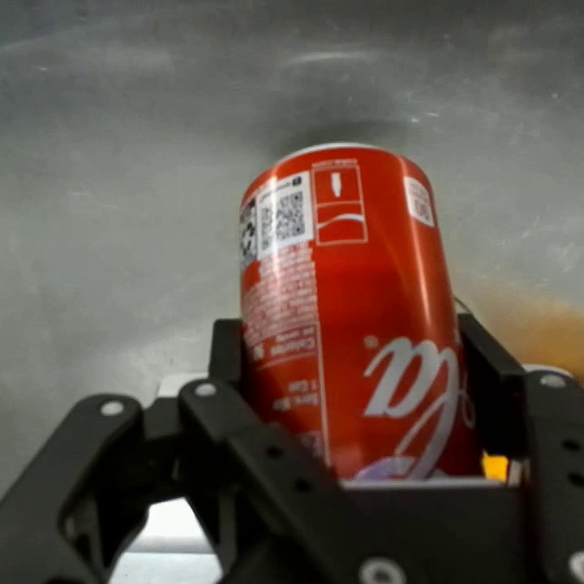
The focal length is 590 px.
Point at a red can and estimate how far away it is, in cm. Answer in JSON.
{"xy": [350, 268], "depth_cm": 14.0}
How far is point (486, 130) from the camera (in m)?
0.181
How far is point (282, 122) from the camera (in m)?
0.183
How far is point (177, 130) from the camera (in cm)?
18.6
